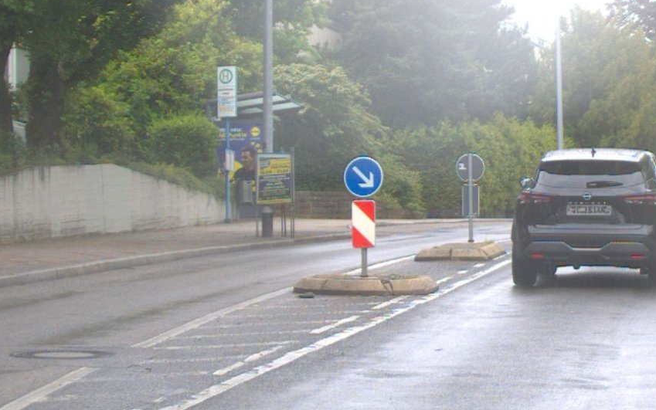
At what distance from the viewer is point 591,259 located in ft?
96.8

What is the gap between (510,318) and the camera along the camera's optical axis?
25.6 metres

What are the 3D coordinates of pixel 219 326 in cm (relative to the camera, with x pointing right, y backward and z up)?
(-95, -2326, -106)

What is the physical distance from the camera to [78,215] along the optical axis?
46316 mm

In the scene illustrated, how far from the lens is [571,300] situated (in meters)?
28.4

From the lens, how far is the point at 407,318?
25.0 metres

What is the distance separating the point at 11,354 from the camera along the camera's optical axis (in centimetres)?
1981

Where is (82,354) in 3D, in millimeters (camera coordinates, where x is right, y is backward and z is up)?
(-1848, -19957, -1116)

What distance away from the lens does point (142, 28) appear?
50206 millimetres

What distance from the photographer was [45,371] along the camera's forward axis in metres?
18.4

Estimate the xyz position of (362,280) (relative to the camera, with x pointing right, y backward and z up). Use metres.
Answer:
(0.38, -28.46, -0.81)

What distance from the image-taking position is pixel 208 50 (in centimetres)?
6198
